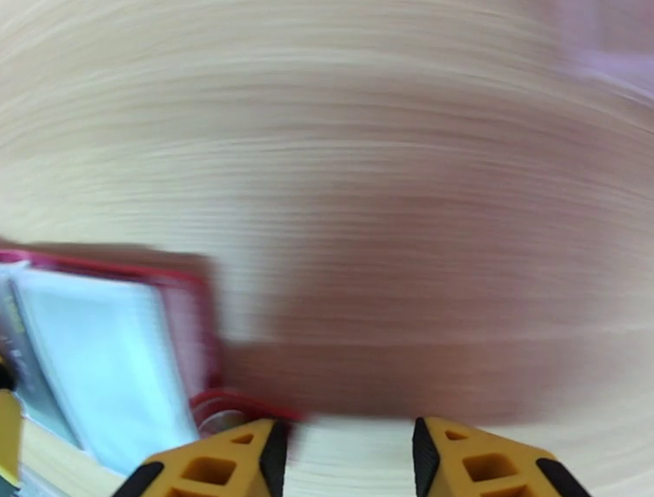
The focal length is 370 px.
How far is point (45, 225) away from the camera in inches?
3.55

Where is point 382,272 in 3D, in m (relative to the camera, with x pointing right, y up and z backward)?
(0.012, -0.005, -0.081)

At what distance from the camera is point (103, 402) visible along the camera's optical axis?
0.111 m

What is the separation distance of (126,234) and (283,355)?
2.08 inches

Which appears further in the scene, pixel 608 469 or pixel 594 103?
pixel 608 469

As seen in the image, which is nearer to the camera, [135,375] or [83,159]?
[83,159]

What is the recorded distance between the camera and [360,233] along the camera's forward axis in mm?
79

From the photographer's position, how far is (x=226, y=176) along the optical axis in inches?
3.09

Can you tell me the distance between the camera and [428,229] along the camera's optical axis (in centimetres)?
7.7

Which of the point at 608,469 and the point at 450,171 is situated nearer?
the point at 450,171

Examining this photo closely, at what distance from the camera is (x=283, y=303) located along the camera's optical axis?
0.086 metres

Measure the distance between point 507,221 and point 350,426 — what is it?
70 mm

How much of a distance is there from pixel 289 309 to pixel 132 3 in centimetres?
9.1

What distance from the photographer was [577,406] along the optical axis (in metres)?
0.087

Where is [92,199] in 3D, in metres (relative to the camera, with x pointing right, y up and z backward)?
(-0.065, 0.014, -0.085)

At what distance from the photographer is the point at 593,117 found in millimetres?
63

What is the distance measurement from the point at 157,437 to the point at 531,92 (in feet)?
0.516

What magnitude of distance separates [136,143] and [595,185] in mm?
112

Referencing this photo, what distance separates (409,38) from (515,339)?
75 millimetres

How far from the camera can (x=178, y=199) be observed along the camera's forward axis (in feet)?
0.268

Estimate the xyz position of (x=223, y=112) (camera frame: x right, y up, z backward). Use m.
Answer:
(-0.023, 0.030, -0.074)
